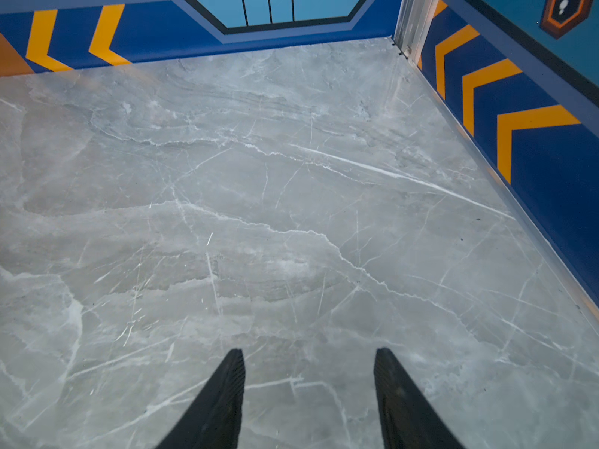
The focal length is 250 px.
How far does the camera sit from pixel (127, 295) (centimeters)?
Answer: 20
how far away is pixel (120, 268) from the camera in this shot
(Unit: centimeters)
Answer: 22
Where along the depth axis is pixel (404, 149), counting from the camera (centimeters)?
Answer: 26
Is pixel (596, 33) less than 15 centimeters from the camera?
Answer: No
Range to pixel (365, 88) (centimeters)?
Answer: 32
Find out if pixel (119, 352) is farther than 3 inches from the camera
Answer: Yes
